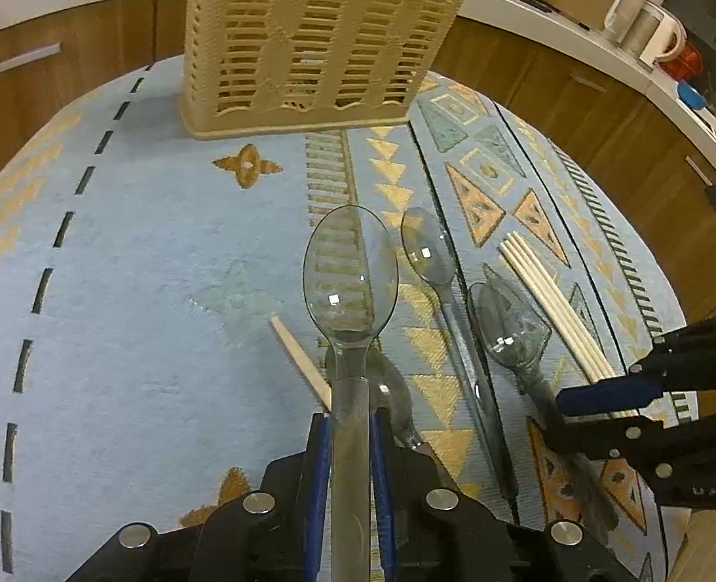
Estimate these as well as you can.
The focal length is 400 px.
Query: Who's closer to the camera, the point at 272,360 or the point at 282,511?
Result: the point at 282,511
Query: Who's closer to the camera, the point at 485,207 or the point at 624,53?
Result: the point at 485,207
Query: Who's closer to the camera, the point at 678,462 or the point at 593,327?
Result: the point at 678,462
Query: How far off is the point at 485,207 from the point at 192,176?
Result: 20.8 centimetres
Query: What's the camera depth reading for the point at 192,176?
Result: 22.6 centimetres
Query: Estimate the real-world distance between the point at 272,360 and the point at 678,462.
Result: 18.2 centimetres
